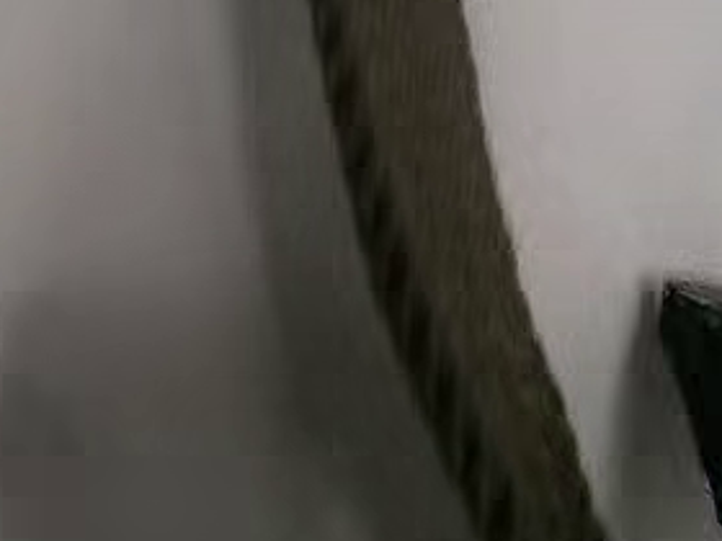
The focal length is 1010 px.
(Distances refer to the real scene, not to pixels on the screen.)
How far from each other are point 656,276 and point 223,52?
48mm

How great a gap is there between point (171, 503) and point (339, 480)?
0.051ft

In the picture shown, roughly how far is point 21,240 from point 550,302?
0.052 m

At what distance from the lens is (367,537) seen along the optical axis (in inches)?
3.69

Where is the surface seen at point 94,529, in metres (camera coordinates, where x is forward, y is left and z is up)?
(0.093, 0.025, -0.024)

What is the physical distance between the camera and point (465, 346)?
0.092m

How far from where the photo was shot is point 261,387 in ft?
0.316

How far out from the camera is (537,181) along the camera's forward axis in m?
0.101

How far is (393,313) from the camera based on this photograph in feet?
0.307

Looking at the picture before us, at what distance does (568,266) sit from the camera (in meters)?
0.099

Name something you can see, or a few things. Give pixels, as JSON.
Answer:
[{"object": "strap", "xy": [419, 150]}]

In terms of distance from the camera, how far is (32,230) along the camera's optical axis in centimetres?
10.0

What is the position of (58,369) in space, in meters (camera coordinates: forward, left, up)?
(0.096, 0.030, -0.010)

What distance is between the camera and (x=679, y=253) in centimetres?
10.2
